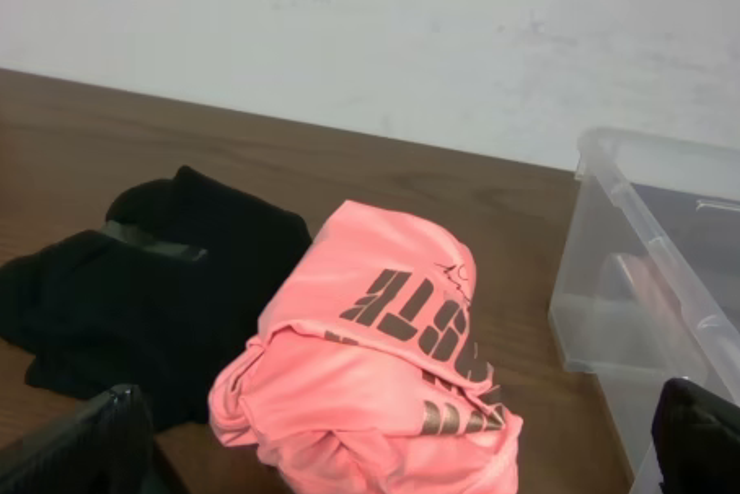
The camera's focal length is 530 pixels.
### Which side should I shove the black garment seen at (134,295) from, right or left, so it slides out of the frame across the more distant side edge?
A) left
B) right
A) left

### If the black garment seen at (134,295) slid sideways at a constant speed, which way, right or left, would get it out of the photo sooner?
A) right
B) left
B) left

